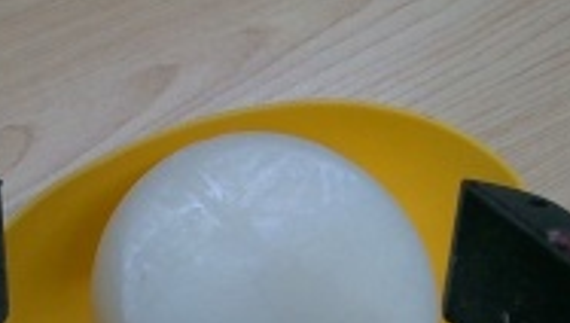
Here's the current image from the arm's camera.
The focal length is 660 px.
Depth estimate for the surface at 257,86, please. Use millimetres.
Approximately 216 millimetres

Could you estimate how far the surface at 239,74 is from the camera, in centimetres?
Approximately 21.7 centimetres

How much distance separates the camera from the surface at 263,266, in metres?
Approximately 0.118 metres

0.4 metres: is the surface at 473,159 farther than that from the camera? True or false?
False

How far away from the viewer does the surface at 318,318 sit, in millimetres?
Approximately 116 millimetres

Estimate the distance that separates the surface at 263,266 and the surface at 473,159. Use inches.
Approximately 2.4 inches

